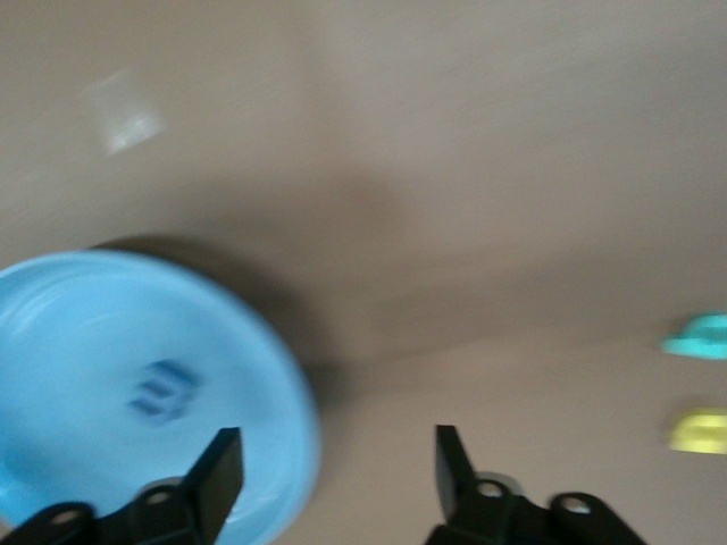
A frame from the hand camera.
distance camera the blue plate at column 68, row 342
Roughly 23.8 centimeters.
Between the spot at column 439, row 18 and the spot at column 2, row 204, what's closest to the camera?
The spot at column 439, row 18 is closer to the camera.
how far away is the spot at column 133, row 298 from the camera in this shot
Close to 22.7 centimeters.
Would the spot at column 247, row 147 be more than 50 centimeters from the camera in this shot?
No
